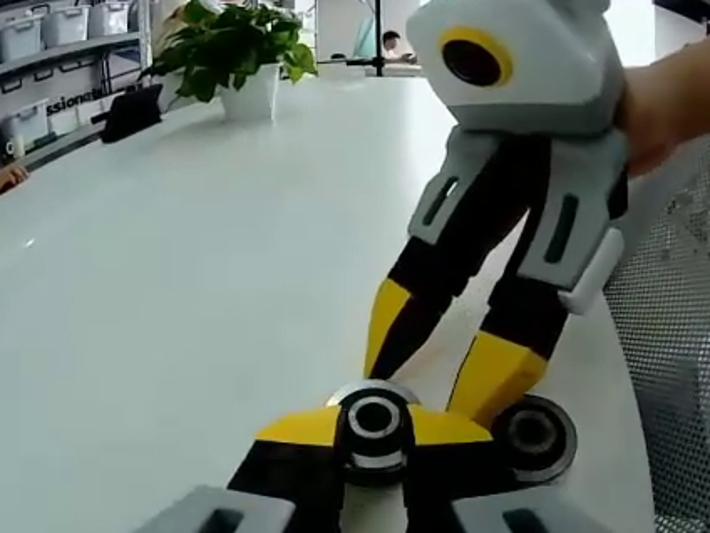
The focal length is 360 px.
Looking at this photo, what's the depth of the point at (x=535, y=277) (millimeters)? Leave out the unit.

110

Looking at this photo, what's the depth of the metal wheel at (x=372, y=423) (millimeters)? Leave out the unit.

126

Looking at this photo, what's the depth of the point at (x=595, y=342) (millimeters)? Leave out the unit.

169

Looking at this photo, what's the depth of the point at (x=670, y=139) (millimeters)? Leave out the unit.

117

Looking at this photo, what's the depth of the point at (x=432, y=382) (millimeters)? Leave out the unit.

162

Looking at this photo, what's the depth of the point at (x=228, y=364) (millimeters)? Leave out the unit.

175

